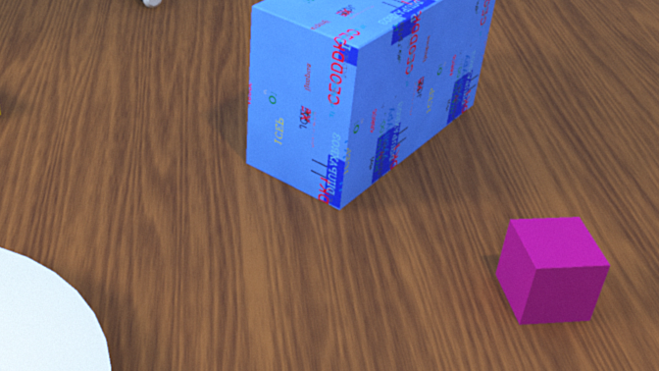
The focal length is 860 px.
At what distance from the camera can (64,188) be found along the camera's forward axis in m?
0.47

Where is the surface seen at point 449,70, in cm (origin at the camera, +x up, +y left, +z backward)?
(7.0, -7.3, -52.3)

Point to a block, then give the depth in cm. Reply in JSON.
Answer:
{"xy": [551, 270], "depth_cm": 39.5}

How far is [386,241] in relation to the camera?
0.46 m

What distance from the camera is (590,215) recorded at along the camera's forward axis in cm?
49.2

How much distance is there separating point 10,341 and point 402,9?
25.4cm

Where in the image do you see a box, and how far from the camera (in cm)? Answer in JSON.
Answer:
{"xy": [366, 65], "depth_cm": 43.0}

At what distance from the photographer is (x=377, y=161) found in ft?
1.60

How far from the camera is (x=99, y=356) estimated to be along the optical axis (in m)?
0.36

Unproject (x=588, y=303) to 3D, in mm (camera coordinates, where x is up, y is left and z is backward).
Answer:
(-56, -124, -413)

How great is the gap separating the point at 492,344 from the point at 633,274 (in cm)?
10.1

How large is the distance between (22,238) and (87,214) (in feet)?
0.12

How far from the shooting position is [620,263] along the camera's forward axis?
18.07 inches

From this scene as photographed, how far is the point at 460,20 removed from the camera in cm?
50.5

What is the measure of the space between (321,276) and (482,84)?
24.0cm

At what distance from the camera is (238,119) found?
543mm
